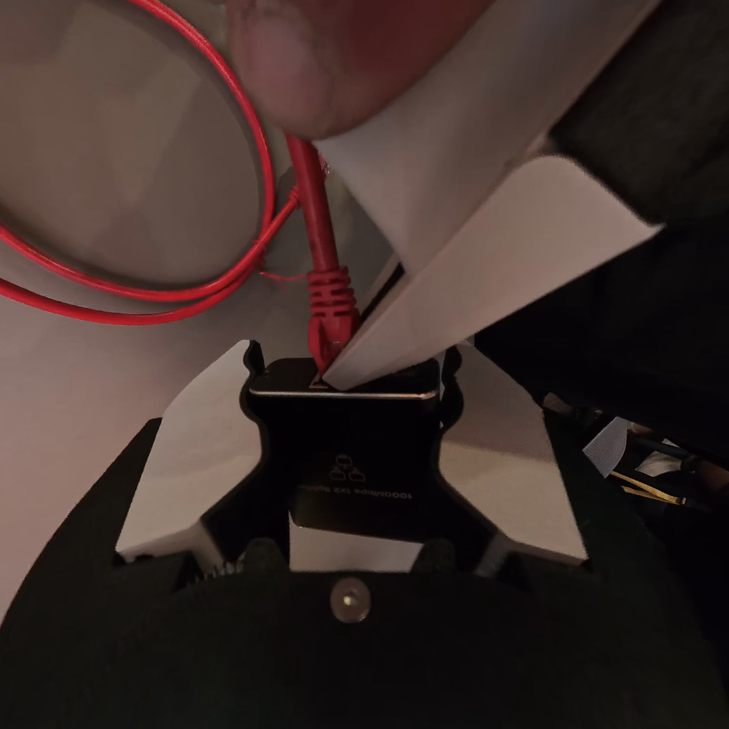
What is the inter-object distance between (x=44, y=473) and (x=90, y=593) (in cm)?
19.0

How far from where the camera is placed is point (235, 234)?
0.199m

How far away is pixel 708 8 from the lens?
1.05 inches

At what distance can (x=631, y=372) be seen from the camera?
269 millimetres

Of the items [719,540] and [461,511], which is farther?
[719,540]

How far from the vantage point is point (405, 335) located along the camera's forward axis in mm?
63

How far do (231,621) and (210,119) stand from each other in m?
0.223

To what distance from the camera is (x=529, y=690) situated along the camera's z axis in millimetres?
41

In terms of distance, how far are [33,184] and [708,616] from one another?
580mm

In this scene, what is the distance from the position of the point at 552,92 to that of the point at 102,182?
205mm

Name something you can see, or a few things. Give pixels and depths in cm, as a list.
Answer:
- red ethernet plug (332,311): 8.4 cm
- small black switch (344,436): 9.1 cm

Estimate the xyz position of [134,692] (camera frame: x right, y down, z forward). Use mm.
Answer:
(-28, 40, 39)

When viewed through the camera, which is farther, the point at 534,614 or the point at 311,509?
the point at 311,509

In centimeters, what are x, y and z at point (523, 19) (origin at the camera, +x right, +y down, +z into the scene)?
(1.6, -3.5, 3.5)

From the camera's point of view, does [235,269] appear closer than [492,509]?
No

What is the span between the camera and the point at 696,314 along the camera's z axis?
22.6cm

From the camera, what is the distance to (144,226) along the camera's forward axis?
17.6 cm

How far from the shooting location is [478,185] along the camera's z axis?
43mm
